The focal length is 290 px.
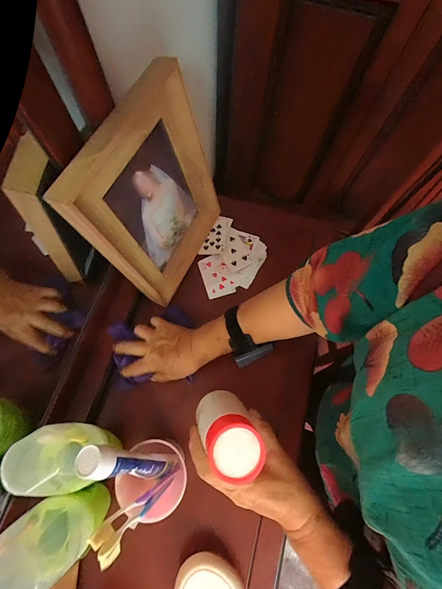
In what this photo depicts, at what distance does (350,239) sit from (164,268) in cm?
33.3

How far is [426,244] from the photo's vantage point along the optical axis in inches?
9.36

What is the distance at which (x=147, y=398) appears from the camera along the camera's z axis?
533 mm

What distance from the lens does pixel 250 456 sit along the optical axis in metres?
0.290

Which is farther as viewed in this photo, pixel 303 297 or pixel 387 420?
pixel 303 297

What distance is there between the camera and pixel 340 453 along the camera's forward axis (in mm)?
384

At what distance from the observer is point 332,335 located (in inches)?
13.99

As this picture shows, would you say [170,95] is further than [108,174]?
Yes

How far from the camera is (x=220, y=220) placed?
0.631 metres

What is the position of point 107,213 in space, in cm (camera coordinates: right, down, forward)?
(-14.9, -10.6, 37.5)

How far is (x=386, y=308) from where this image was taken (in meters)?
0.283

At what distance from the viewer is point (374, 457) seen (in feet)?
0.840

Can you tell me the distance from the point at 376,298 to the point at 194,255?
0.385m

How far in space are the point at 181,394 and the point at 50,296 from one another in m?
0.303

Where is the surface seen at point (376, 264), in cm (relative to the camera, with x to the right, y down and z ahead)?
(14.9, -2.9, 27.4)

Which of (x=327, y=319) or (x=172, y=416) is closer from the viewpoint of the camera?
(x=327, y=319)

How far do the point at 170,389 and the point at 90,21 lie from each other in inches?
39.14

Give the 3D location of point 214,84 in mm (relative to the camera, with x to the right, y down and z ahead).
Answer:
(-22, -742, 1012)

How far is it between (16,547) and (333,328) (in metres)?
0.427

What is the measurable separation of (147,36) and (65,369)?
0.917 metres

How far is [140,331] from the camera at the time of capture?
501 mm

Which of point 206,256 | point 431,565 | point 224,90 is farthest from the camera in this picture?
point 224,90

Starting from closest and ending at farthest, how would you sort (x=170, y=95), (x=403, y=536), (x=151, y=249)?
(x=403, y=536)
(x=170, y=95)
(x=151, y=249)
